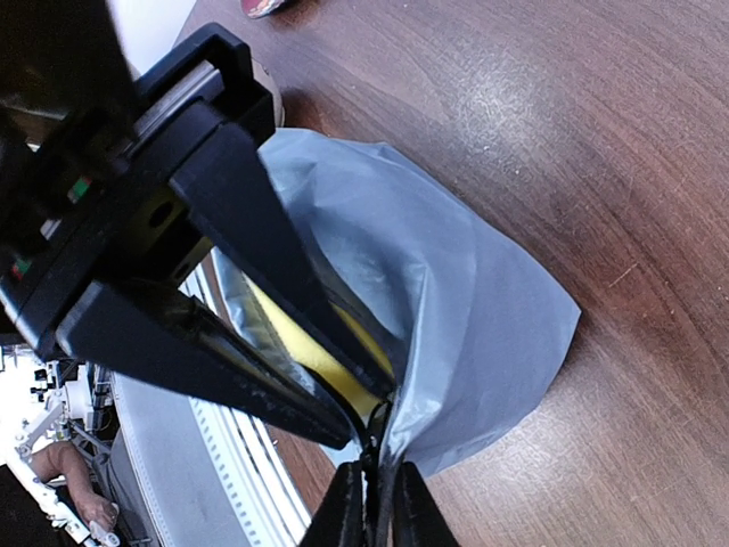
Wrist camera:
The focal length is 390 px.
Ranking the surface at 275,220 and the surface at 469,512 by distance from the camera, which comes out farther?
That would be the surface at 469,512.
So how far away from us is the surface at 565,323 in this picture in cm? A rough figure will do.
Looks like 14 centimetres.
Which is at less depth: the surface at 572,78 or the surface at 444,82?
The surface at 572,78 is nearer.
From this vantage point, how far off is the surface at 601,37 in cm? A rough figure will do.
About 14 centimetres.
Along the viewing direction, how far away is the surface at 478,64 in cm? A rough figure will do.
About 19 centimetres.
